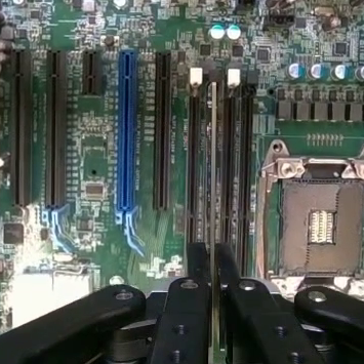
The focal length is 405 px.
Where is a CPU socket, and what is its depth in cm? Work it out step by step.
Position in the image: (323, 224)
Edge pixels: (319, 276), (321, 157)
Span in pixels = sqrt((321 - 319)**2 + (276 - 157)**2) = 119 px
Real span ~ 7.1 cm
Distance = focal length * real span / span in pixels = 405 * 7.1 / 119 = 24.2 cm
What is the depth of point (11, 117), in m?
0.234
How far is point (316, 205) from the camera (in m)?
0.237
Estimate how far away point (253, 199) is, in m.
0.238
